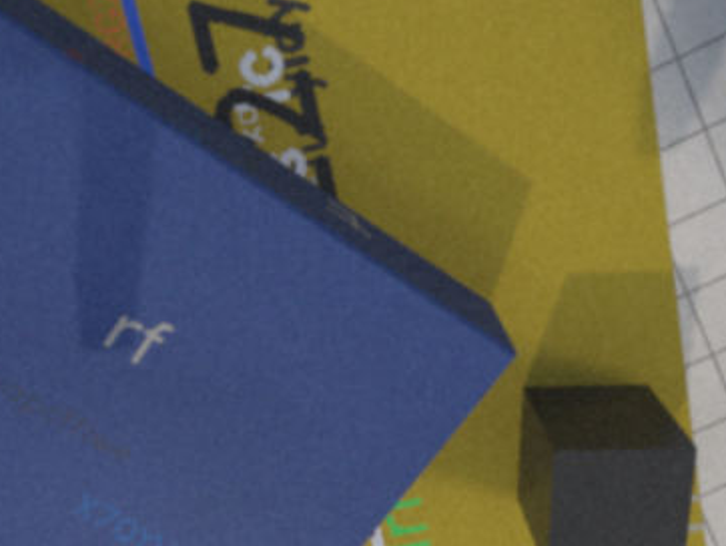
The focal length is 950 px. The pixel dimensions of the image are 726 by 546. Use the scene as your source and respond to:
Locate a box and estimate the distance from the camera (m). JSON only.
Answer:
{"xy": [33, 348], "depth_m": 0.162}

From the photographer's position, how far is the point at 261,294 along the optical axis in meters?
0.161

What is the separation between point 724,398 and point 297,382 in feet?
0.312

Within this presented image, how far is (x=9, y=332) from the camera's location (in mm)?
161

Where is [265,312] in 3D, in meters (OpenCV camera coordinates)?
(-0.017, 0.007, 0.163)

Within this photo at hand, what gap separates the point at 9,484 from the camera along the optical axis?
17.0 centimetres

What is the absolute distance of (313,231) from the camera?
15.8cm

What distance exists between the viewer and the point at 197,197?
6.11 inches

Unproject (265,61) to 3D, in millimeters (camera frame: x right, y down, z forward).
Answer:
(-18, -39, 174)

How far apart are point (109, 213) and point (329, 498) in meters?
0.065

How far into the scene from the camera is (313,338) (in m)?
0.165

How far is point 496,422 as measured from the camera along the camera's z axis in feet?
0.662

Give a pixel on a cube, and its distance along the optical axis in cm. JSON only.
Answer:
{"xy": [604, 480], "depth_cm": 17.7}

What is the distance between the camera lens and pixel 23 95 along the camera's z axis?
5.83 inches
